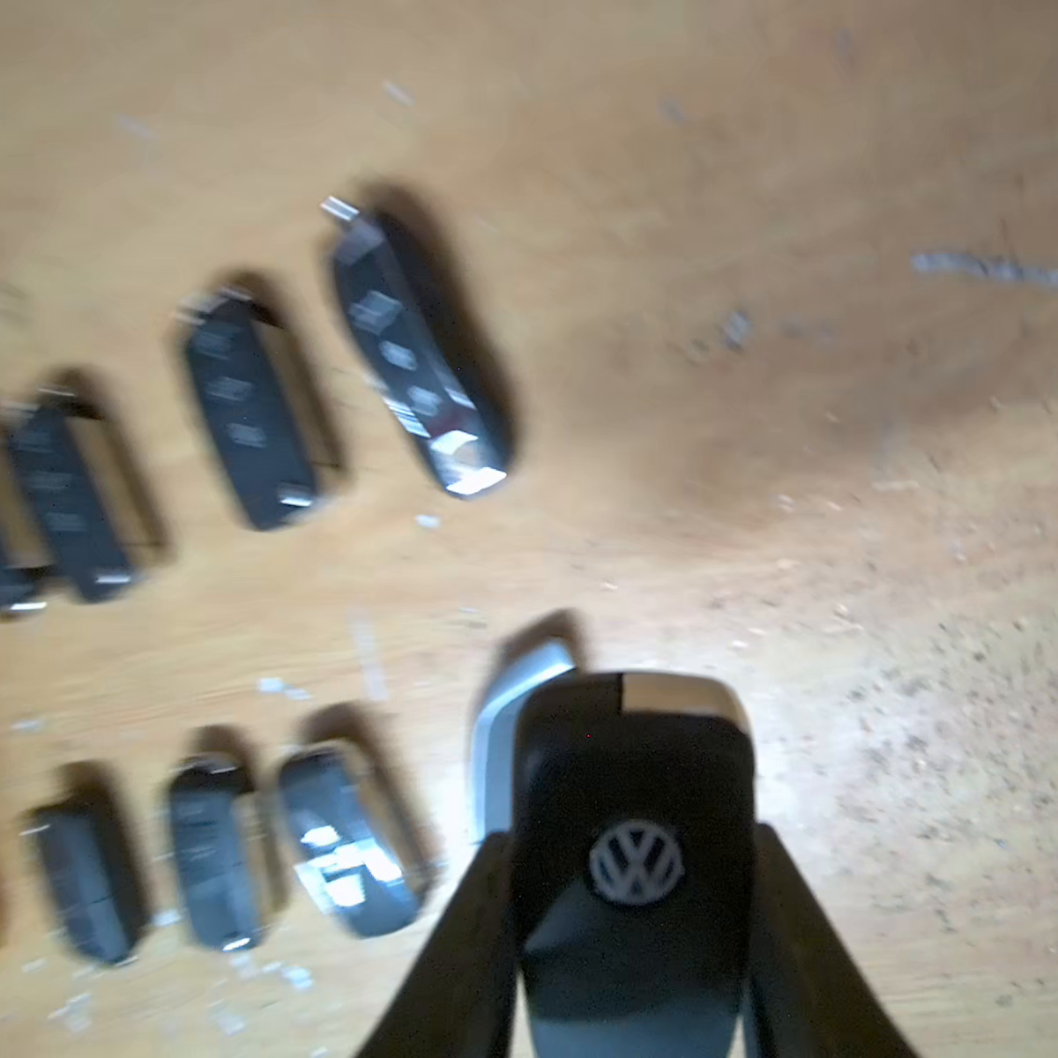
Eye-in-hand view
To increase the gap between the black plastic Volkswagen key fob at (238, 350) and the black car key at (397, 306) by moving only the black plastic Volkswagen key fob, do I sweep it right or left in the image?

left

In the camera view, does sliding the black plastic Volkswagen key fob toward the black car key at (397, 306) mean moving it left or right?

right

